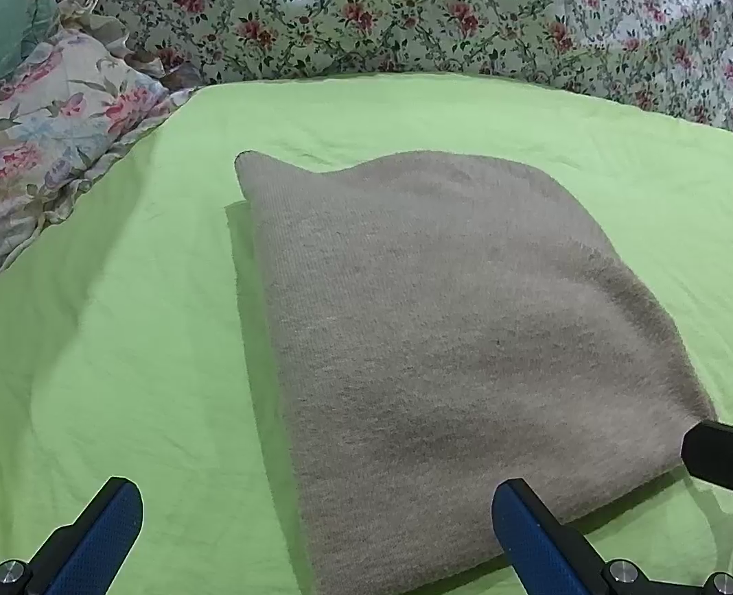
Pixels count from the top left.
<question>Where in the image do you see the lime-green sheet, and how far from the camera (in millimeters)?</question>
<answer>(85, 345), 258mm</answer>
<question>how far away is pixel (264, 479) from the floral ruffled pillow at (9, 172)</question>
<answer>Roughly 436mm</answer>
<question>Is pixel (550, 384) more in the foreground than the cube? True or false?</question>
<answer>Not found</answer>
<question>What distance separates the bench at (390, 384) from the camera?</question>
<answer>Bench not found</answer>
<question>What's the distance between pixel (77, 386) and pixel (333, 330)?</question>
<answer>Roughly 185mm</answer>
